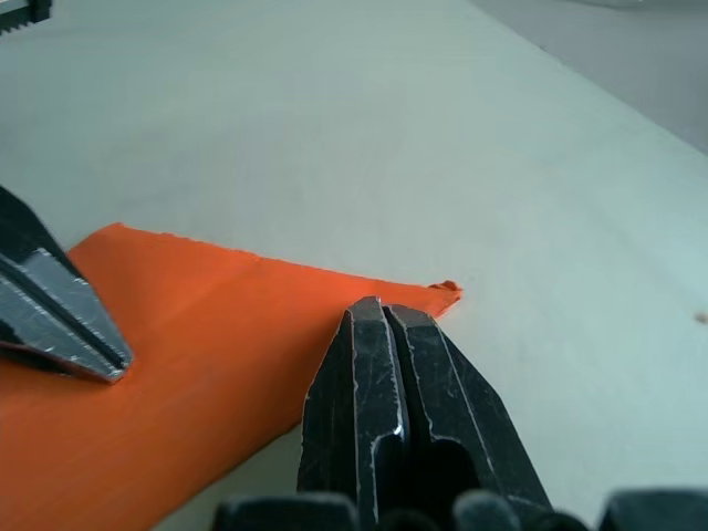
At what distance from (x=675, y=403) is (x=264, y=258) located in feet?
0.34

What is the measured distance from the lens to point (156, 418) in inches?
3.54

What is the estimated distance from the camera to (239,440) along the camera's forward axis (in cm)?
8.8

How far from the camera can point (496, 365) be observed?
10.0 centimetres

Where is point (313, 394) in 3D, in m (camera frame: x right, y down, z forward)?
(-0.006, 0.021, 0.068)

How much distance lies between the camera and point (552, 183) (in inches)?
5.67

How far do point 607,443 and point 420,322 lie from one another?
5.0 cm

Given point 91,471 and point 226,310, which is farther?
point 226,310

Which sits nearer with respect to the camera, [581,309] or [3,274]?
[3,274]

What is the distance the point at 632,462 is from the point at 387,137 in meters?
0.12

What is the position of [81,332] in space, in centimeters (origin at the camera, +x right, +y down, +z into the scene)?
(-6.0, 1.5, 9.4)

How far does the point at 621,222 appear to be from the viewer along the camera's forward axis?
0.13 metres

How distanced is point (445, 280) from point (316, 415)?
63mm

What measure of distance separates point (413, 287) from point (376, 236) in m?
0.02

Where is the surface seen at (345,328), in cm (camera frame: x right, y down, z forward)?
(-0.2, 1.2, 7.9)

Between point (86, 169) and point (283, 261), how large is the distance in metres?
0.08

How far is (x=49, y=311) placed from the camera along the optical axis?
0.09 meters

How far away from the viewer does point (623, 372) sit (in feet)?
0.33

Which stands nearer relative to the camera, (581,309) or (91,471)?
(91,471)

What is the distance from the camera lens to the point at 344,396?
63mm

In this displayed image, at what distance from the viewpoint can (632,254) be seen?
0.12m
